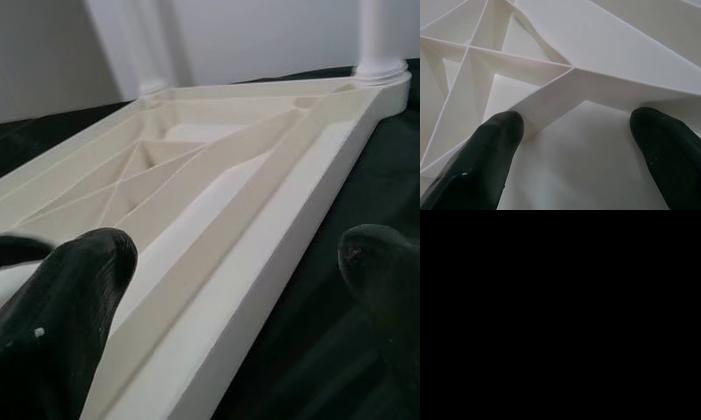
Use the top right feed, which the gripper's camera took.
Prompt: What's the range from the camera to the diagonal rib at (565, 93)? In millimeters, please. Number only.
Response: 99

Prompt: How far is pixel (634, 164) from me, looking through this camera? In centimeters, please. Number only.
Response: 9.3

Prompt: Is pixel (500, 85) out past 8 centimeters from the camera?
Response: Yep

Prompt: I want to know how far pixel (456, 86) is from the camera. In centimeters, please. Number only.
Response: 10.4

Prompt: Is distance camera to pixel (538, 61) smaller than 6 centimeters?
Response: Nope

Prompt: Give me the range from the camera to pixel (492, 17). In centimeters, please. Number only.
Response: 14.0

